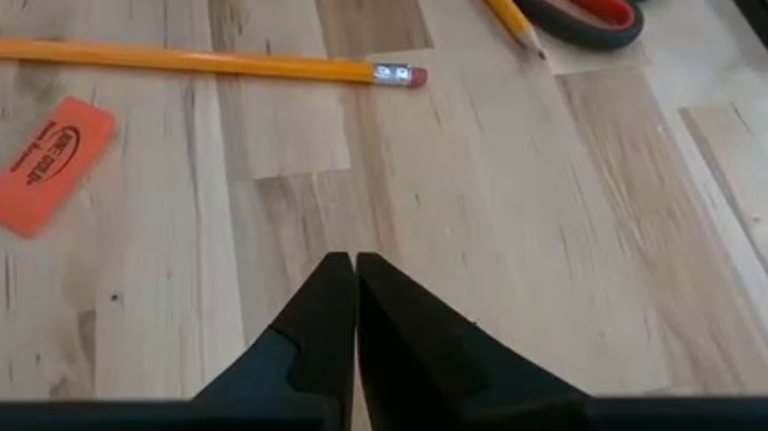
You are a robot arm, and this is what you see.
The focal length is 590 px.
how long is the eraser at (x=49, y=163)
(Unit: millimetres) approximately 50 millimetres
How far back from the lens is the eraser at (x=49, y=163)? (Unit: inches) approximately 7.7 inches
